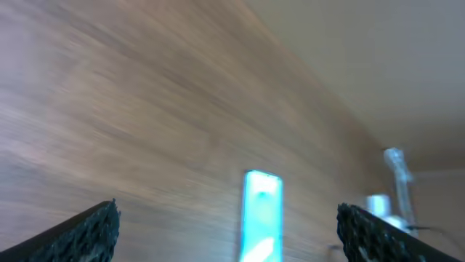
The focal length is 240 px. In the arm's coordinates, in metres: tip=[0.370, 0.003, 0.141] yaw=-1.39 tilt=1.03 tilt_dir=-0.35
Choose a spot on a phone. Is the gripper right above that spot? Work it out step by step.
Phone: at (262, 204)
Where the gripper would land: (116, 218)
Error right in the image ~ 0.186 m
Error up in the image ~ 0.024 m
Image right, in the arm's axes = (cos(yaw), sin(yaw)) = (cos(-1.39), sin(-1.39)) = (0.180, -0.984)
Image up, in the arm's axes = (-sin(yaw), cos(yaw)) = (0.984, 0.180)
Move = error right * image right + error up * image up = 0.186 * (0.180, -0.984) + 0.024 * (0.984, 0.180) = (0.057, -0.179) m
Goal = tip + move = (0.370, 0.003) + (0.057, -0.179) = (0.427, -0.176) m
Length of the move = sqrt(0.057**2 + (-0.179)**2) = 0.188 m
Lined up (within 0.02 m)? 0.188 >= 0.02, so no
